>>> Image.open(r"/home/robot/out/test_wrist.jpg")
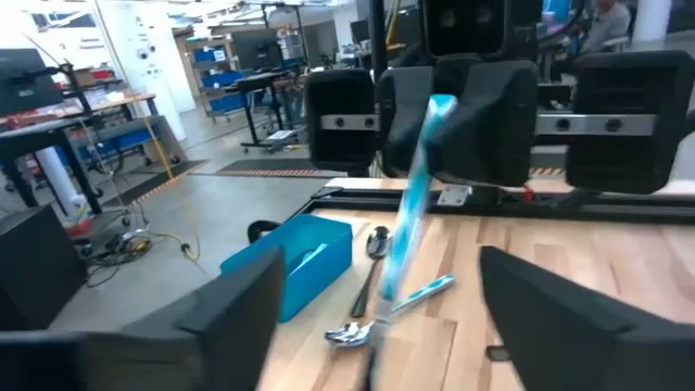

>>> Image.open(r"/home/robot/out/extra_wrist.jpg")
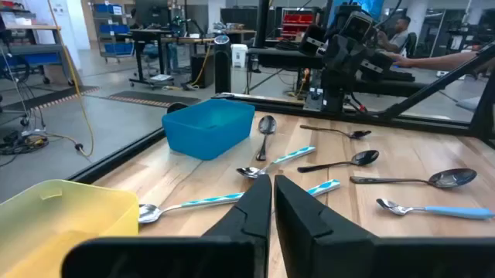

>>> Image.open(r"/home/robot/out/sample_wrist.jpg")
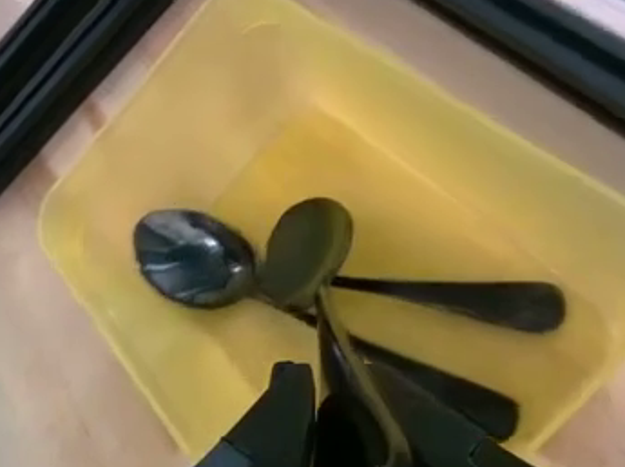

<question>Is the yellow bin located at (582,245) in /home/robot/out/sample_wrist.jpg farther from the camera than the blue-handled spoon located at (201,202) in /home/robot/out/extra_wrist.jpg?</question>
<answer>No</answer>
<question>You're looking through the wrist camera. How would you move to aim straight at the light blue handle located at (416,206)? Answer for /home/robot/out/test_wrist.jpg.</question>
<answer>Right: 13 mm, up: 10 mm</answer>
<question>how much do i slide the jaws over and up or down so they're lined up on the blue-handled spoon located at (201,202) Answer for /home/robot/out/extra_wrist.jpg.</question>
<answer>Left: 77 mm, down: 143 mm</answer>
